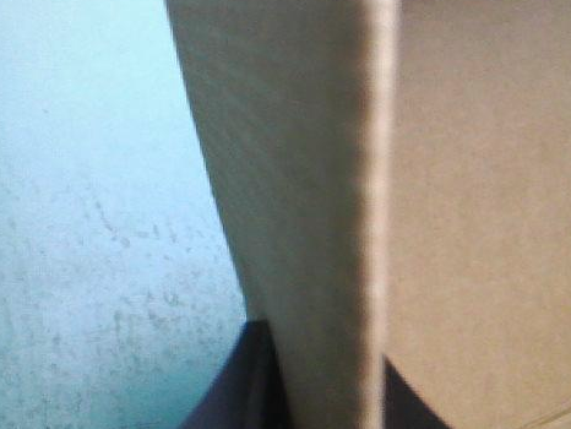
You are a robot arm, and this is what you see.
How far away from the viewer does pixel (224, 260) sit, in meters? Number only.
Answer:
0.387
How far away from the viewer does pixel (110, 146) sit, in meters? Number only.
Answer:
0.398
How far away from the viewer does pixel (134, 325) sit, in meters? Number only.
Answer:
0.351
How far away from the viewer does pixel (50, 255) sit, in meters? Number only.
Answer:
0.354
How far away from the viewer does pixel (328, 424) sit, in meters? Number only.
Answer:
0.079
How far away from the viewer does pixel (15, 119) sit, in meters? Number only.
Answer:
0.385
